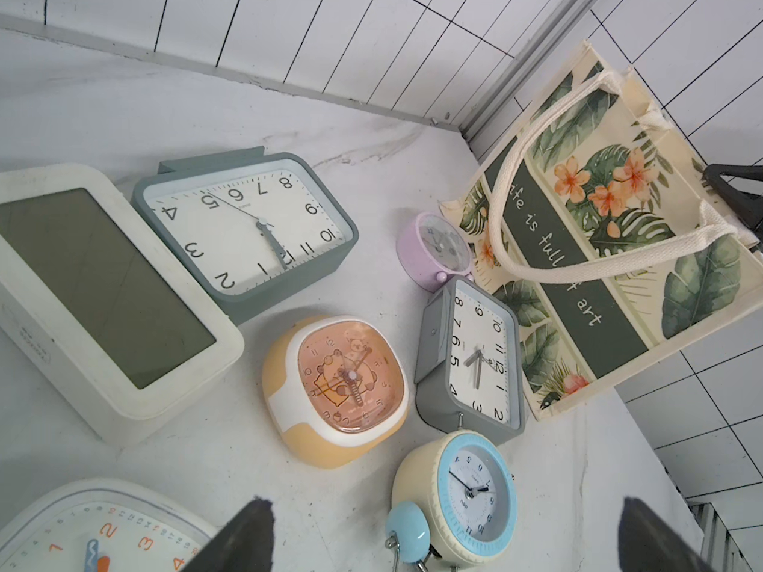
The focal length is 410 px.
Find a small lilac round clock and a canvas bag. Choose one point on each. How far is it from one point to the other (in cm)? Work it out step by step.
Small lilac round clock: pixel (434, 251), depth ≈ 43.4 cm
Canvas bag: pixel (610, 191), depth ≈ 38.6 cm
Offset in the image plane ≈ 17.4 cm
Depth offset = 43.4 - 38.6 = 4.8 cm
Straight-line distance = √(offset in the image plane² + depth offset²) = √(17.4² + 4.8²) = 18.0 cm
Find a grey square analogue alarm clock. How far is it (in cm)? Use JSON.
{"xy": [470, 384], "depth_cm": 36.8}
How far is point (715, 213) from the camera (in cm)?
33.2
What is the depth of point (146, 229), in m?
0.236
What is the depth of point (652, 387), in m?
0.661
